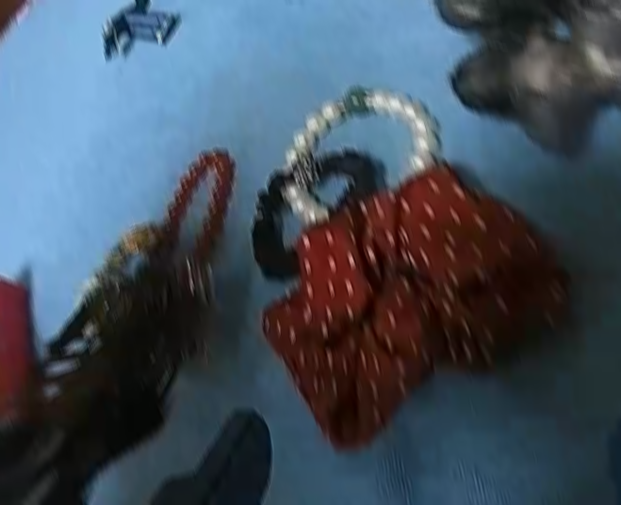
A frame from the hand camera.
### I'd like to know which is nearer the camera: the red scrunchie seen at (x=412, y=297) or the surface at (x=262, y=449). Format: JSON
{"result": "surface at (x=262, y=449)"}

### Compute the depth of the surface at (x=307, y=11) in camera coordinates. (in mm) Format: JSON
{"result_mm": 306}

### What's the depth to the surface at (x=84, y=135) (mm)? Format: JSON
{"result_mm": 409}

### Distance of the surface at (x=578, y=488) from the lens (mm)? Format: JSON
{"result_mm": 144}

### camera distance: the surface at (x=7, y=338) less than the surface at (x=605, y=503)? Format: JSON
{"result": false}

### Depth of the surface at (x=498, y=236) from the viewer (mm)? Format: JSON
{"result_mm": 165}

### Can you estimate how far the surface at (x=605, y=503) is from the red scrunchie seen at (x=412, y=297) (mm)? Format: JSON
{"result_mm": 84}

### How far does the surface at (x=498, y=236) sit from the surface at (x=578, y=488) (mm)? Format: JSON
{"result_mm": 79}

